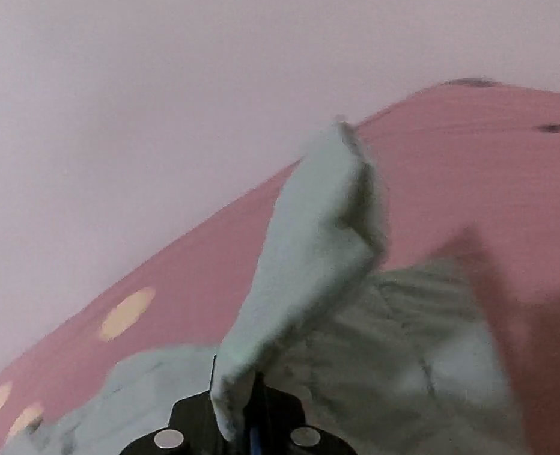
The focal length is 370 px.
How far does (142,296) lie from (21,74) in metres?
0.463

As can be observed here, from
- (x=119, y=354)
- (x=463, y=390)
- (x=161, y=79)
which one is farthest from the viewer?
(x=161, y=79)

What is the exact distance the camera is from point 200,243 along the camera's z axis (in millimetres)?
596

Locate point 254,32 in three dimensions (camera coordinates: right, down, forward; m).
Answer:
(-0.035, -0.342, 0.581)

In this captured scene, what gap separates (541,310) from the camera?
20.3cm

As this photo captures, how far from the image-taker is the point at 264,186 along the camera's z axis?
65.3 centimetres

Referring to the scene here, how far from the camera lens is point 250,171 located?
66.4 cm

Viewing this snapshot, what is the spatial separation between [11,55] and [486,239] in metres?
0.753

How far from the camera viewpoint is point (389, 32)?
0.626 m

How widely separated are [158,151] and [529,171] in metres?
0.561

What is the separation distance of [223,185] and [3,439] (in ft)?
2.010

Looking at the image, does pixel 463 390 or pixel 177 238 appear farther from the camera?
pixel 177 238

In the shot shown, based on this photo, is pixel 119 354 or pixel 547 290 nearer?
pixel 547 290

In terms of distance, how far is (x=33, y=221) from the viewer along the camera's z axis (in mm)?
593

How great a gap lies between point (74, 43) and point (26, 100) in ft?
0.438

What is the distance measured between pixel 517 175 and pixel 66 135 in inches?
26.47

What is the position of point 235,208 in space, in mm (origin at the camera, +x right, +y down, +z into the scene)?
(-76, -34, 640)

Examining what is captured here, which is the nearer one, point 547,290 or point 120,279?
point 547,290

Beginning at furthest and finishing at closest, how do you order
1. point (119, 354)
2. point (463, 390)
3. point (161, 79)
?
point (161, 79)
point (119, 354)
point (463, 390)

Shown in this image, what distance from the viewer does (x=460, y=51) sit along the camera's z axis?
0.609 meters

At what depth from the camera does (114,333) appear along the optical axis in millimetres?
501

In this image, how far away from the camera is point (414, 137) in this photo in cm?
51.4

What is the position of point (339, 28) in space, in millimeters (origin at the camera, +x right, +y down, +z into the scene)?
(117, -368, 607)
